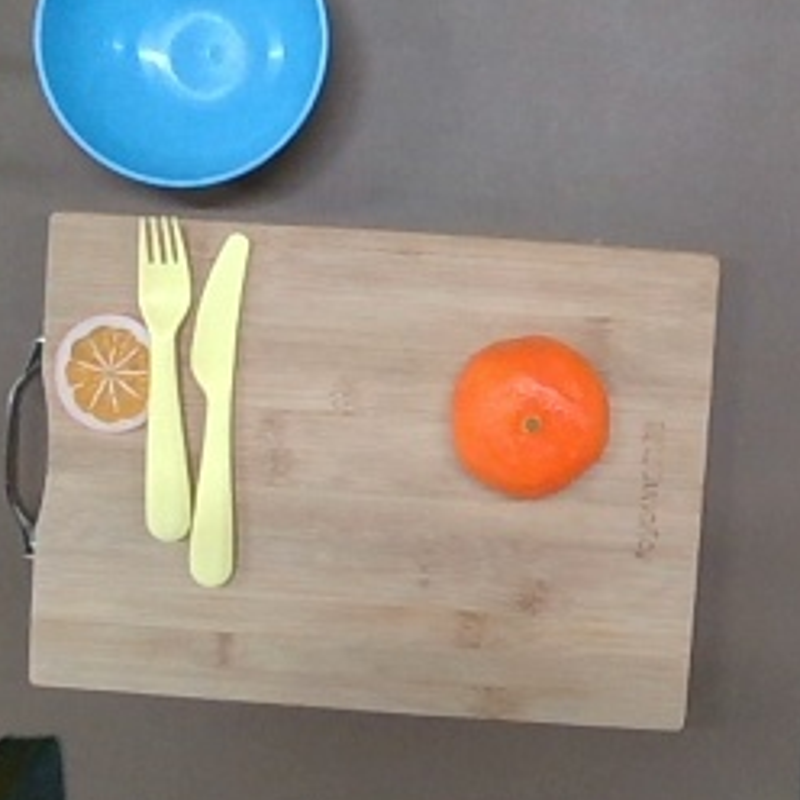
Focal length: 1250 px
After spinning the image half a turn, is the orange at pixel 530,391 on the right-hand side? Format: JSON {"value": "no"}
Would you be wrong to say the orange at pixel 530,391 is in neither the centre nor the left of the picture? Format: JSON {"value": "no"}
